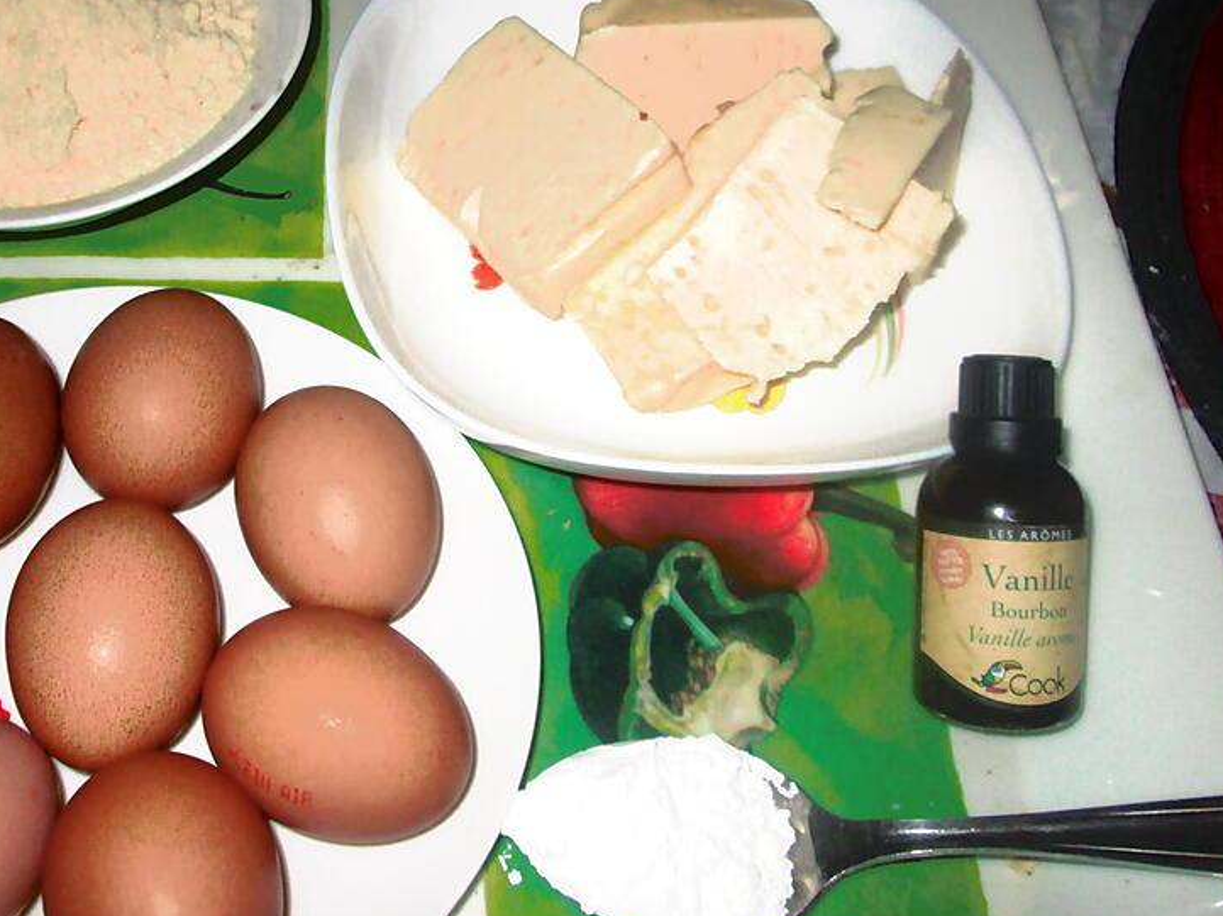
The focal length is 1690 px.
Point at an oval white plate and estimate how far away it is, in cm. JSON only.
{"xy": [558, 361], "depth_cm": 47.1}
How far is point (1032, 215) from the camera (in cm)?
46.7
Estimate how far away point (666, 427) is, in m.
0.457
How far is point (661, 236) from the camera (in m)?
0.461
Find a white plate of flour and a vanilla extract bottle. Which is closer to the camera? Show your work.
White plate of flour: at (19, 55), depth ≈ 47.6 cm
Vanilla extract bottle: at (1001, 559), depth ≈ 39.6 cm
Comparison: 39.6 < 47.6
Closer: vanilla extract bottle
